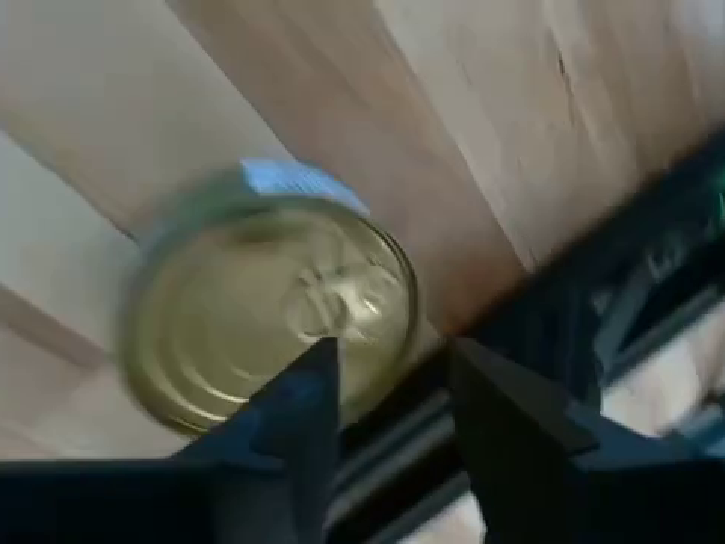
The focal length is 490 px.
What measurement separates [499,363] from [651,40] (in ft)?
0.486

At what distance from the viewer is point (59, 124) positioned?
12.7 cm

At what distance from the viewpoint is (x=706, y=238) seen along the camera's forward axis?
199 mm

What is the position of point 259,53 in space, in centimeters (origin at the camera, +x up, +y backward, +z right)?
(6.0, -13.4, -2.9)

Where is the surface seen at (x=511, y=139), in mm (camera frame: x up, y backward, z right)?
(47, -173, 52)

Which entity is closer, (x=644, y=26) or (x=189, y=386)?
(x=189, y=386)

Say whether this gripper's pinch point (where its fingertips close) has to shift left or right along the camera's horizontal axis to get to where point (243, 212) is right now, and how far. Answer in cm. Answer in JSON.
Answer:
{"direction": "left", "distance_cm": 3.8}

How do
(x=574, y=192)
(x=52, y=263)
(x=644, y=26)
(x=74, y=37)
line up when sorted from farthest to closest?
(x=574, y=192) → (x=644, y=26) → (x=52, y=263) → (x=74, y=37)

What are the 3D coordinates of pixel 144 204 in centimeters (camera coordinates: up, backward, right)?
(2.0, -14.4, -6.5)

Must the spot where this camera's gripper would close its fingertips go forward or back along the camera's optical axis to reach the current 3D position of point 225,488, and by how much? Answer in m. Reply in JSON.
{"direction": "back", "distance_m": 0.071}

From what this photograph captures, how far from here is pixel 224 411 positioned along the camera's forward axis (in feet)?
0.463

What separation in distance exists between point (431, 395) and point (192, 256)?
0.410 feet

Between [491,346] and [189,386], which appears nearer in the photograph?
[189,386]

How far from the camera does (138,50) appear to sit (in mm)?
125

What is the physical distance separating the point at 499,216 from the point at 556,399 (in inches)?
4.82

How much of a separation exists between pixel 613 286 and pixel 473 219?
64 millimetres

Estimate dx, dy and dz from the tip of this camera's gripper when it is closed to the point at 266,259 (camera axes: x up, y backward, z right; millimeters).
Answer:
(22, -18, -34)

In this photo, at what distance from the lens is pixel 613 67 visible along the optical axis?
0.172 metres

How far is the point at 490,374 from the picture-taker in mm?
85

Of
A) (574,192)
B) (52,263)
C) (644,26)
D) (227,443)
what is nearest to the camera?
(227,443)

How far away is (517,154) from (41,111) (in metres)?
0.148

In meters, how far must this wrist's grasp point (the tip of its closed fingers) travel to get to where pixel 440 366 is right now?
0.105

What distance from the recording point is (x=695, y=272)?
0.213m

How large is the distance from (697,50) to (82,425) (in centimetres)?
26.3

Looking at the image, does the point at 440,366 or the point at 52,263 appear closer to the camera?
the point at 52,263

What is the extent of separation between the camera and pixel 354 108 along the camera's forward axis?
0.150 m

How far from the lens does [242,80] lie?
13.6cm
